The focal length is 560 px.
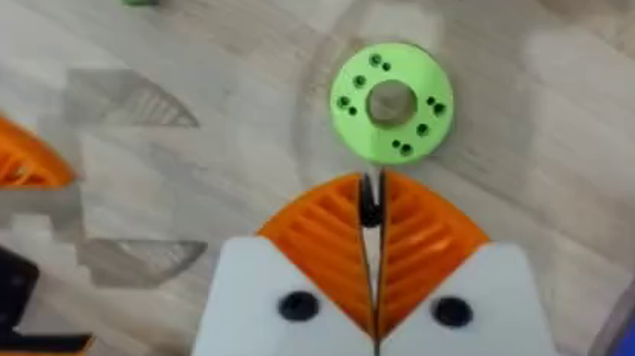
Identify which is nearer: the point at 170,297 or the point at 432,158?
the point at 432,158

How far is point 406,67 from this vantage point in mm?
397

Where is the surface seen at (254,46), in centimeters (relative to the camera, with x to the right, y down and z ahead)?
(-4.7, -10.0, 42.5)

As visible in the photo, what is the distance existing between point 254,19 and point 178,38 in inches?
2.39

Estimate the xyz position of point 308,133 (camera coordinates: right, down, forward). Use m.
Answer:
(-0.007, -0.035, 0.439)

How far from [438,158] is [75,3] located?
0.979 feet

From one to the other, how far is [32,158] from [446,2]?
285 millimetres

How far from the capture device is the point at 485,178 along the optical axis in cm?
43.1

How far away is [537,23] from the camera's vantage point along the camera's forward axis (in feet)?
1.301

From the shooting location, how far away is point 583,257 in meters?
0.439

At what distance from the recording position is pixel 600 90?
0.404 metres

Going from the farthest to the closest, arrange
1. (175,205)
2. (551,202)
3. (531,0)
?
(175,205) → (551,202) → (531,0)

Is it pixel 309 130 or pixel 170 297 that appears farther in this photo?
pixel 170 297

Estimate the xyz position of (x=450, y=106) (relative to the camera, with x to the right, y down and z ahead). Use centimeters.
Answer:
(9.8, -5.3, 40.2)

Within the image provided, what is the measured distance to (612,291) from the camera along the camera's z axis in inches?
17.46

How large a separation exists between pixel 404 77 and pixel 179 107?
0.579ft

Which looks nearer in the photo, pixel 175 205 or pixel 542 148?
pixel 542 148

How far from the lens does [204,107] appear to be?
0.443m

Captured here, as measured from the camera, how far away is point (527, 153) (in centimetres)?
42.3

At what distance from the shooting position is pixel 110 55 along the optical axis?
44.0 cm

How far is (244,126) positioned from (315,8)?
0.106 m

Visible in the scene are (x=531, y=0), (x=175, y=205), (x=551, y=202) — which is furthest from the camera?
(x=175, y=205)

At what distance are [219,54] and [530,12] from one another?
23.3 cm
